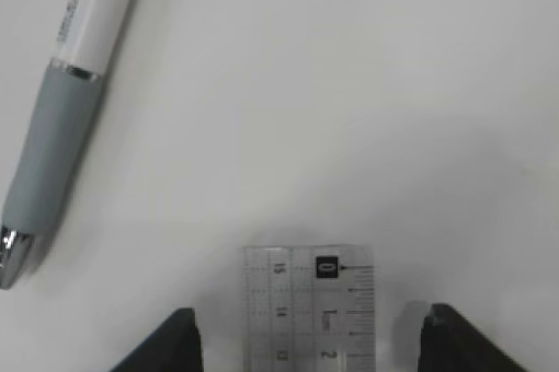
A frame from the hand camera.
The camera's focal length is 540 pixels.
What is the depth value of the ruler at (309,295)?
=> 12.3 cm
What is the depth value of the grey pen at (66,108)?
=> 12.1 cm
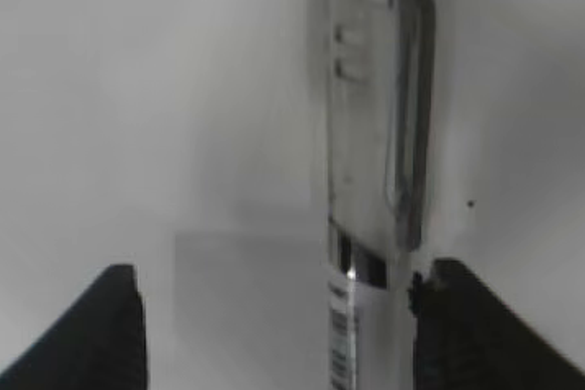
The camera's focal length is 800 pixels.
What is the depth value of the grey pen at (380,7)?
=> 11.0 cm
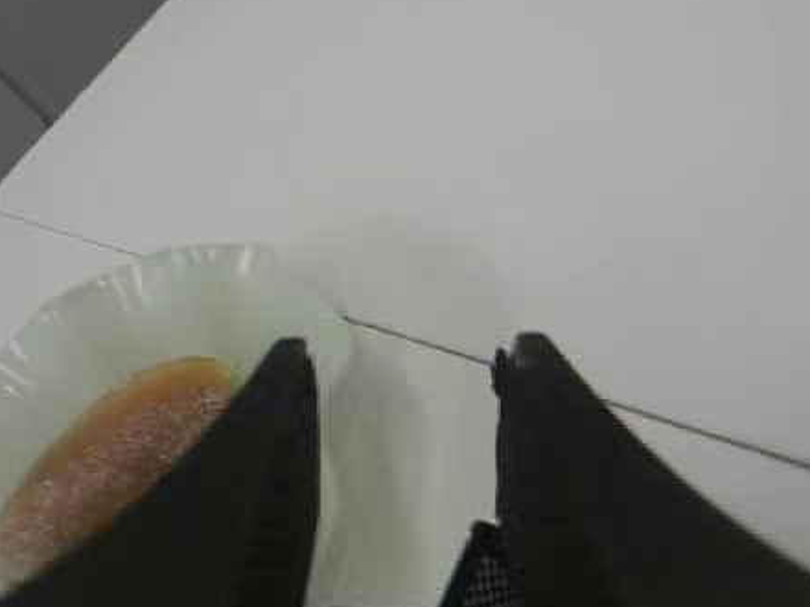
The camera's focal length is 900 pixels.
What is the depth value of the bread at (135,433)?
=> 33.9 cm
